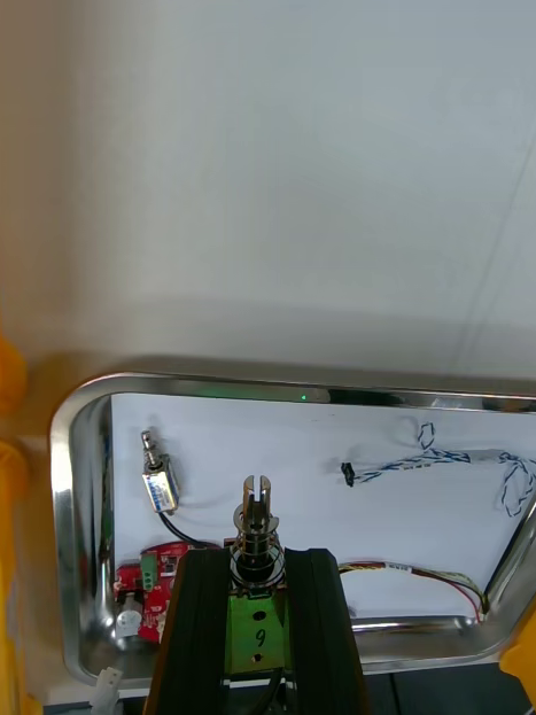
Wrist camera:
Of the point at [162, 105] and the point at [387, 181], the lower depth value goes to the point at [162, 105].
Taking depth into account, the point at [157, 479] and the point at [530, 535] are 28.3 cm apart.
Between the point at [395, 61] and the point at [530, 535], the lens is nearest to the point at [395, 61].
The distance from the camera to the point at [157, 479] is 25.1 cm.
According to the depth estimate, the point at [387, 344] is 25.5 cm from the camera.
